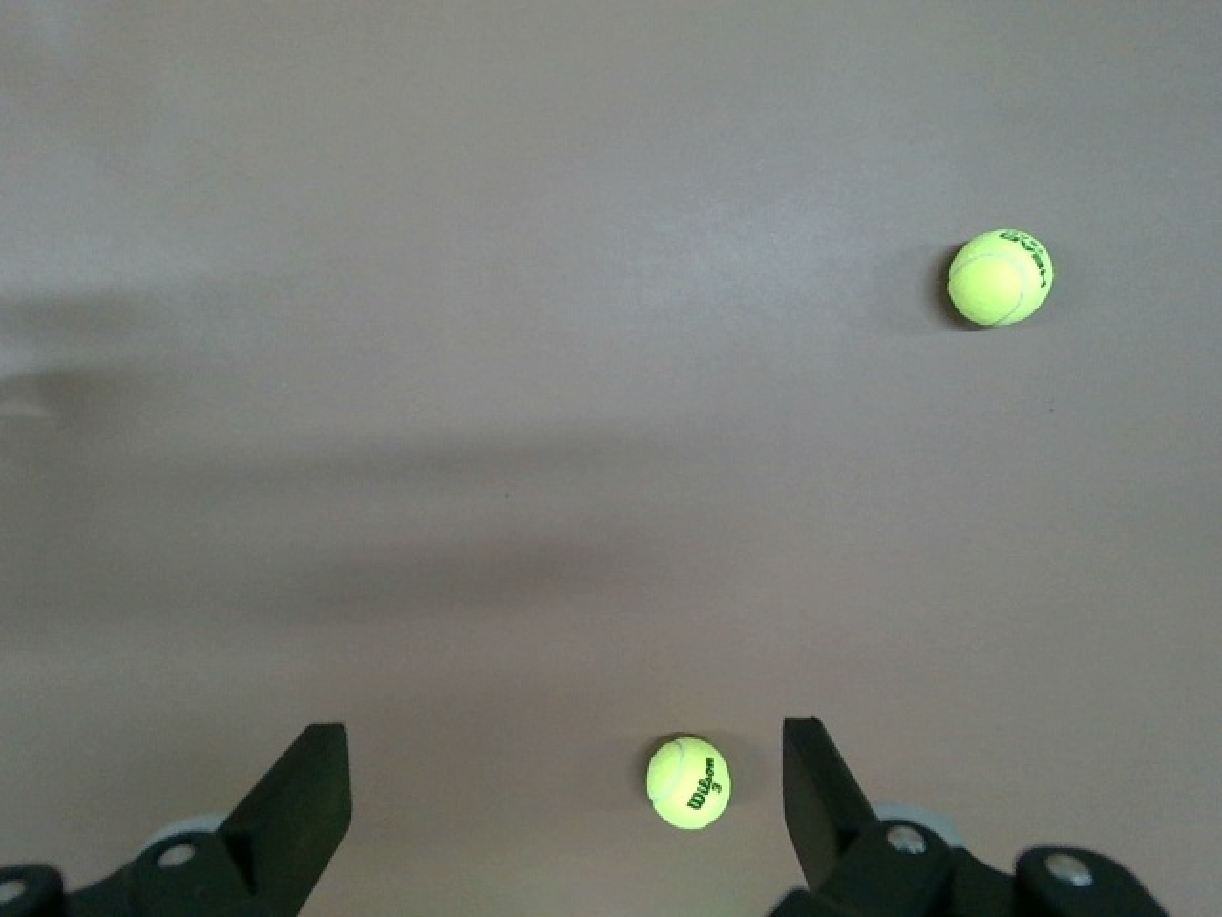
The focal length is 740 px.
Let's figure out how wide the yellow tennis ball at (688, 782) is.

approximately 6.7 centimeters

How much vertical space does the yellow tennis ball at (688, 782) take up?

approximately 6.5 centimeters

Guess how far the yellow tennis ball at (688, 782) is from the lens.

approximately 57.1 centimeters

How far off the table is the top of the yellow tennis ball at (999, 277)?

approximately 5.2 centimeters

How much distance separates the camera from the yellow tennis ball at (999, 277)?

approximately 49.6 centimeters

